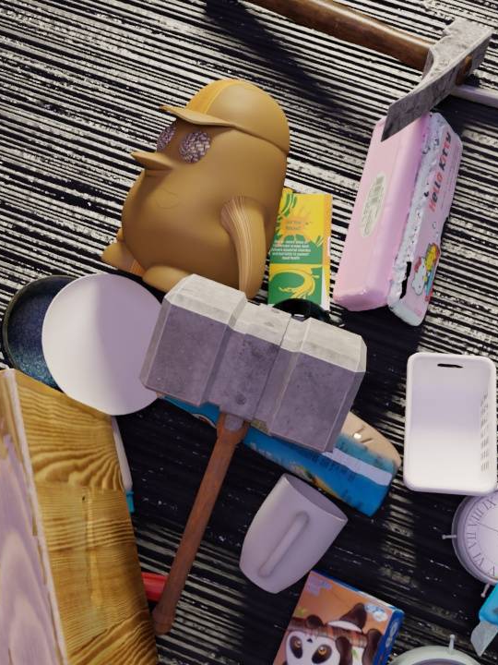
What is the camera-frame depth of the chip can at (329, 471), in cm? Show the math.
Edges: (169, 397), (371, 515)
Actual size across the view ≈ 21.6 cm
Size in pixels = √((371 − 169)² + (515 − 397)²) = 234 px
Focal length ≈ 850 px
Depth = focal length × actual size / size in pixels = 850 × 21.6 / 234 = 78.5 cm
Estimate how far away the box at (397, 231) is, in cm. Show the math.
Edges: (424, 114), (377, 308)
Actual size across the view ≈ 19.3 cm
Size in pixels = √((424 − 377)² + (308 − 114)²) = 200 px
Depth = focal length × actual size / size in pixels = 850 × 19.3 / 200 = 82.0 cm
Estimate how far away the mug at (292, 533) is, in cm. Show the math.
Edges: (319, 492), (254, 584)
Actual size across the view ≈ 9.9 cm
Size in pixels = √((319 − 254)² + (584 − 492)²) = 113 px
Depth = focal length × actual size / size in pixels = 850 × 9.9 / 113 = 74.5 cm
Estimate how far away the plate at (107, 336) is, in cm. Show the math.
Edges: (106, 273), (106, 414)
Actual size across the view ≈ 13.3 cm
Size in pixels = 414 − 273 = 141 px
Depth = focal length × actual size / size in pixels = 850 × 13.3 / 141 = 80.2 cm
